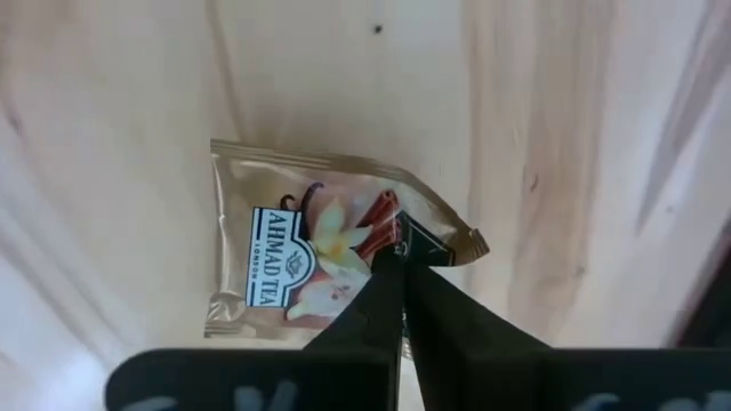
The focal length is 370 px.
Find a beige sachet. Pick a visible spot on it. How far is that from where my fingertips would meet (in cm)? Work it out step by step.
Where the fingertips would meet: pixel (402, 269), depth ~ 10.9 cm
Beige sachet: pixel (308, 257), depth ~ 10.2 cm
Forward = object depth - fingertip depth = 10.2 - 10.9 = -0.7 cm
Right of the fingertips ~ -2.6 cm
Down from the fingertips ~ -0.5 cm
Total distance = sqrt(forward**2 + right**2 + down**2) = sqrt((-0.7)**2 + (-2.6)**2 + (-0.5)**2) = 2.7 cm
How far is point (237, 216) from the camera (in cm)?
9.3
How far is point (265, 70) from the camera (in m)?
0.084
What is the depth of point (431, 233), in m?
0.107
